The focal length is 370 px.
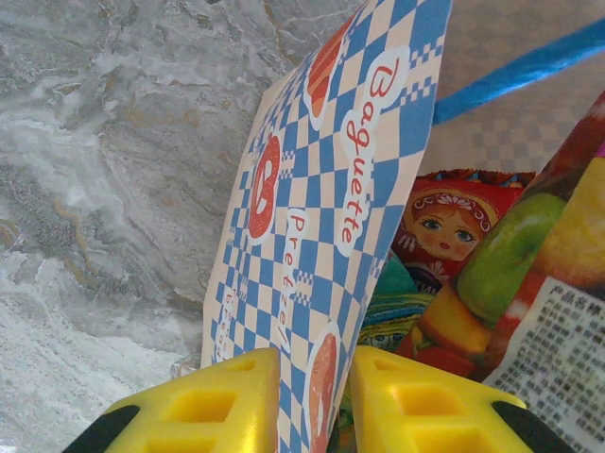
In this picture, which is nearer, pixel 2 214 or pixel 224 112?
pixel 2 214

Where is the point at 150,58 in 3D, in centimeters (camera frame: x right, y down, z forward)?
(-12.7, -13.7, 29.9)

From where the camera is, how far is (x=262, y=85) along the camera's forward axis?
13.51 inches

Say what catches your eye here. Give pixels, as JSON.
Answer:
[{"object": "checked wall", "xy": [321, 216]}, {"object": "blue cord handle", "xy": [529, 65]}, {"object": "fruit-print packet", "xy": [529, 283]}]

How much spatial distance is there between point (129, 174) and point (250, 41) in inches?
6.37

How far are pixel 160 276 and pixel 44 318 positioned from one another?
0.08m

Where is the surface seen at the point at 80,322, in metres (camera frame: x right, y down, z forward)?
(-0.172, 0.072, 0.279)

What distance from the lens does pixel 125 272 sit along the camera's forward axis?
0.960ft

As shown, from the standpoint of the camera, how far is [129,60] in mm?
292

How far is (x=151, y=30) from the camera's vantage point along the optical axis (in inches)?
11.77

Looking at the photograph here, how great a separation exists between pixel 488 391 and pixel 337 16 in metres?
0.40

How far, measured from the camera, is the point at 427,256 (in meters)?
0.25

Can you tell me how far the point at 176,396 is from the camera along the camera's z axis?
67 millimetres

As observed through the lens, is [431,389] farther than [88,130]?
No

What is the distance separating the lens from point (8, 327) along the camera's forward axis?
10.18 inches

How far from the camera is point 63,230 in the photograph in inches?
10.75

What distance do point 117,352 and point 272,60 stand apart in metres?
0.29

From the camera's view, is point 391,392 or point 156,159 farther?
point 156,159
